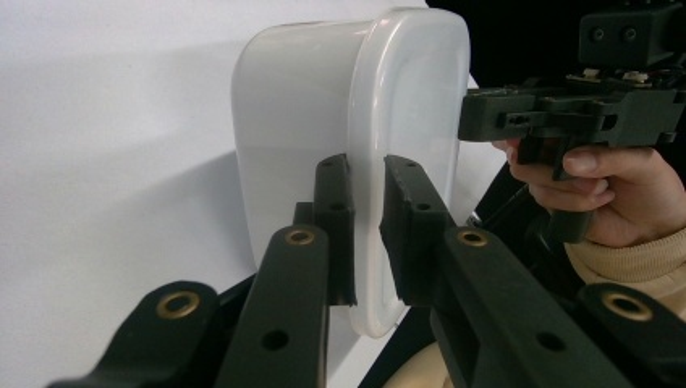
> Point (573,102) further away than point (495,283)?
yes
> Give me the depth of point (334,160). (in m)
approx. 0.113 metres
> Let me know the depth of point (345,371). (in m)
approx. 0.182 metres
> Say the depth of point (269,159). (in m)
approx. 0.157 metres
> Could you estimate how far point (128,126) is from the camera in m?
approx. 0.156 metres
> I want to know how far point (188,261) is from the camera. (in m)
approx. 0.150 metres
